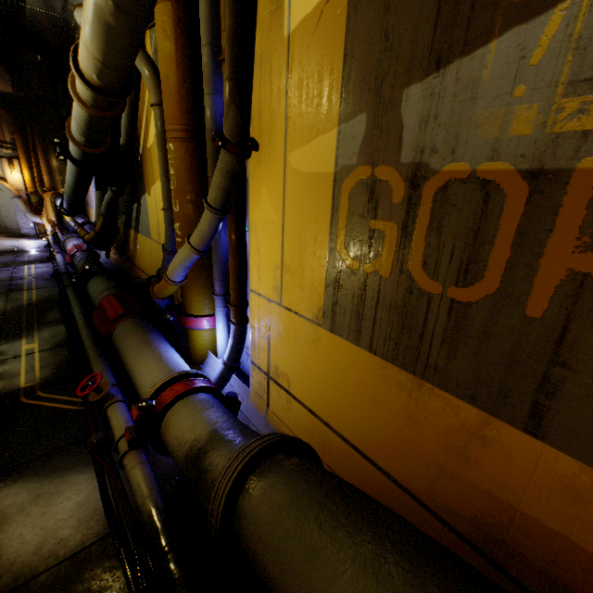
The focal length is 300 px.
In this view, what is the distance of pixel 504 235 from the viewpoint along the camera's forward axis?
1598 millimetres

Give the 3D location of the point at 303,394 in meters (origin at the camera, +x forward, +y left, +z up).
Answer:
(3.33, -0.08, -1.10)

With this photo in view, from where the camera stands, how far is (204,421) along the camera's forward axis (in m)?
3.09

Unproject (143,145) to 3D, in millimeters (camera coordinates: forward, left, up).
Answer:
(6059, 3133, 3096)

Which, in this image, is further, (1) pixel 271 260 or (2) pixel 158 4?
(2) pixel 158 4

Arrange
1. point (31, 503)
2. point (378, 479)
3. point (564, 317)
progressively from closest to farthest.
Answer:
point (564, 317) → point (378, 479) → point (31, 503)

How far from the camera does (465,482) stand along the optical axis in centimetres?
203

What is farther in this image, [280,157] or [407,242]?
[280,157]

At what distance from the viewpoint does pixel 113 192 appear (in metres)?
6.63

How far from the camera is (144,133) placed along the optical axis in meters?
5.88

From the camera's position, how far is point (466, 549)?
212 cm

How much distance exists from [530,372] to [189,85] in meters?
4.82

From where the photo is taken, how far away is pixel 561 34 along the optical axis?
4.26 ft

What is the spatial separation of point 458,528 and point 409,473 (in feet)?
1.45

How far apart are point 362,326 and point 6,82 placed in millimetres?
20217

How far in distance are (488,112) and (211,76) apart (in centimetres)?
351

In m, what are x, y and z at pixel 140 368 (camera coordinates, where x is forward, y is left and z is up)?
(4.29, 2.26, -1.04)

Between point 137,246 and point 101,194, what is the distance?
4.93 ft

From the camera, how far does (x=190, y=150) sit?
13.8 ft

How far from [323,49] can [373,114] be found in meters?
0.74

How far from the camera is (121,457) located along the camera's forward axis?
335 centimetres

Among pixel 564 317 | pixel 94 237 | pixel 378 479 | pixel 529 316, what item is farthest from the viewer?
pixel 94 237

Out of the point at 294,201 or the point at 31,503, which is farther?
the point at 31,503
